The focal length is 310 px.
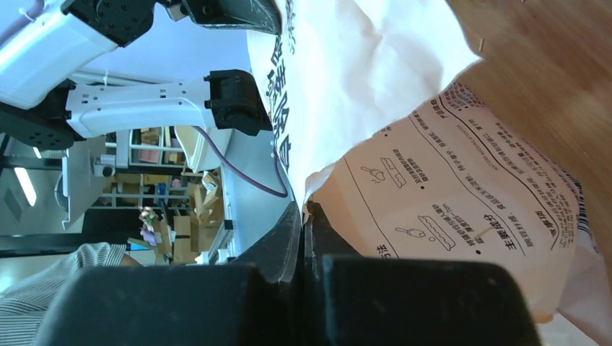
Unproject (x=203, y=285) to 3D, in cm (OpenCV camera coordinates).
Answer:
(-1.1, 1.2, 3.3)

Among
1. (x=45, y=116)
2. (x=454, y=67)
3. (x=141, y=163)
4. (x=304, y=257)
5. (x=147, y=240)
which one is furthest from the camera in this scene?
(x=141, y=163)

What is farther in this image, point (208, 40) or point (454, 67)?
point (208, 40)

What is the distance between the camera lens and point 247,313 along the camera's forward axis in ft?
0.109

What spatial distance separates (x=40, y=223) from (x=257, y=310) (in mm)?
4954

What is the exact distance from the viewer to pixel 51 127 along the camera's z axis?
404 millimetres

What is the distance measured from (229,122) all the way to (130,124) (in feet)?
0.468

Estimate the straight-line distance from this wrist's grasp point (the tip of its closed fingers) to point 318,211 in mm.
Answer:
28

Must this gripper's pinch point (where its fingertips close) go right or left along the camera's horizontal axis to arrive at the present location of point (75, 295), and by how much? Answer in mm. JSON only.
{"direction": "left", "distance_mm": 18}

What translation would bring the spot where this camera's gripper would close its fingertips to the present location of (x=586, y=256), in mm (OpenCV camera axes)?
(173, 32, 31)

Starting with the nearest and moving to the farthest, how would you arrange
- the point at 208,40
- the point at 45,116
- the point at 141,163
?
the point at 45,116, the point at 208,40, the point at 141,163

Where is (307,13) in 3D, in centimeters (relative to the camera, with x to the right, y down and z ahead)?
(0.2, -7.1, 13.8)

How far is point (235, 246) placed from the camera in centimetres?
87.1

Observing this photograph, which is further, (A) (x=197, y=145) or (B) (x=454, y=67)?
(A) (x=197, y=145)

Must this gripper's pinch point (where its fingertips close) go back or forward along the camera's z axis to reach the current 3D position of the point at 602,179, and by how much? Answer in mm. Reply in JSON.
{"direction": "forward", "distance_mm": 28}

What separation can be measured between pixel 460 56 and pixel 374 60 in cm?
3.1

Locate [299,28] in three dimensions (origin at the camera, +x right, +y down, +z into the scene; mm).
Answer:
(-2, -65, 141)

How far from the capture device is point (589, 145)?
18.3 cm

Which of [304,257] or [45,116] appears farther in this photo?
[45,116]

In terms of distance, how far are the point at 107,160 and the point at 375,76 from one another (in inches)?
35.35

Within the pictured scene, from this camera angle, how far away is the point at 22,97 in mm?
368

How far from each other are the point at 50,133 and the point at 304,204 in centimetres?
44.7

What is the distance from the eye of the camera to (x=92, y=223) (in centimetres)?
403.7

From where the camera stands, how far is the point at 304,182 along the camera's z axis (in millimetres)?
119

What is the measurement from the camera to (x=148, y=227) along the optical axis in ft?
12.352

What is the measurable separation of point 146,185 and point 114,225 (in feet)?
2.131

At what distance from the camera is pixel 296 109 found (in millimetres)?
136
